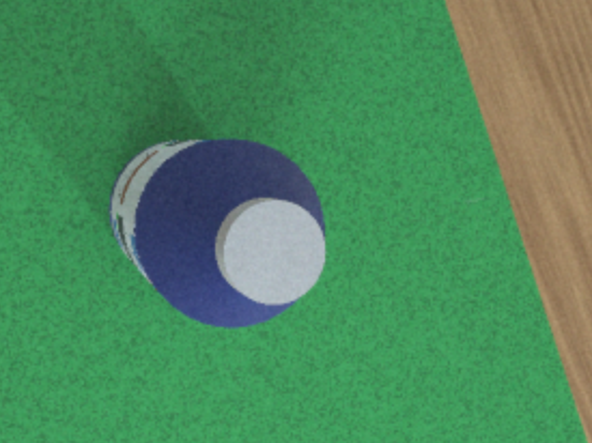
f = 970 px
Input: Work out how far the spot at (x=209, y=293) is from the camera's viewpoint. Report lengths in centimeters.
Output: 31.0
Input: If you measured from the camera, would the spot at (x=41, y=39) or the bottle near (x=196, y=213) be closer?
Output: bottle near (x=196, y=213)
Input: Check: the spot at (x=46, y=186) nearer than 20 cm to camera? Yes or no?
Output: No.
